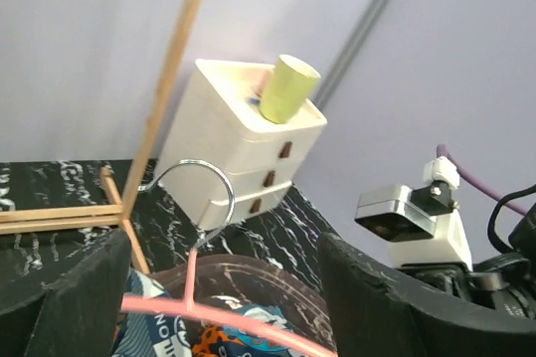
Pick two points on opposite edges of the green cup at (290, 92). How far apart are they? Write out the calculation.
Real size ≈ 7.6 cm
Edge pixels: (268, 81), (304, 100)
Size in the image = √((304 - 268)² + (100 - 81)²) = 41 px
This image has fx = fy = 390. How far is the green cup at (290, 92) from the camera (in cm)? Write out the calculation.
Depth = focal length · real size / size in the image = 390 · 7.6 / 41 = 72.3 cm
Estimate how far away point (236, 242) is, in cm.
82.5
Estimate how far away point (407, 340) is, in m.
0.080
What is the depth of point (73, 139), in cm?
77.6
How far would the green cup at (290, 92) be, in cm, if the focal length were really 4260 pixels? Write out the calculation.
Depth = focal length · real size / size in the image = 4260 · 7.6 / 41 = 789.7 cm
